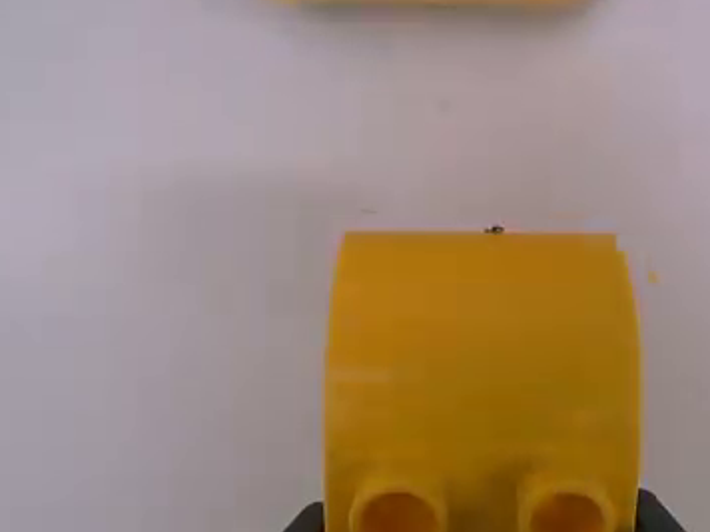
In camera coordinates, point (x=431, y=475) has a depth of 77 mm.
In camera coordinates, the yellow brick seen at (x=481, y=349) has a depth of 78 mm.
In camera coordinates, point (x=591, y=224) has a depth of 123 mm.
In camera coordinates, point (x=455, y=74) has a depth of 125 mm.
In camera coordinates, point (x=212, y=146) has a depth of 137 mm.
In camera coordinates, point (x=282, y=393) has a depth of 141 mm.
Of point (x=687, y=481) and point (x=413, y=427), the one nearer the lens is point (x=413, y=427).
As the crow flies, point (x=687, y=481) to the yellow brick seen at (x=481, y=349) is 70 mm.
